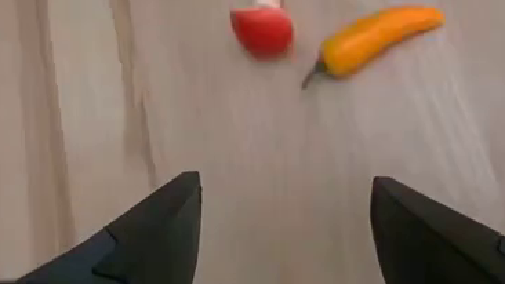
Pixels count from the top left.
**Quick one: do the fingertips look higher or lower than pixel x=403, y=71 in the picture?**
lower

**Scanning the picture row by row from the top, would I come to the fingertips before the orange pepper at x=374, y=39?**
no

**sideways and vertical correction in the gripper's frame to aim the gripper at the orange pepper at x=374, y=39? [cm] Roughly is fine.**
right 4 centimeters, then up 2 centimeters

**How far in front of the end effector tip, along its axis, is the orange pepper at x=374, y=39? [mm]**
about 82 millimeters

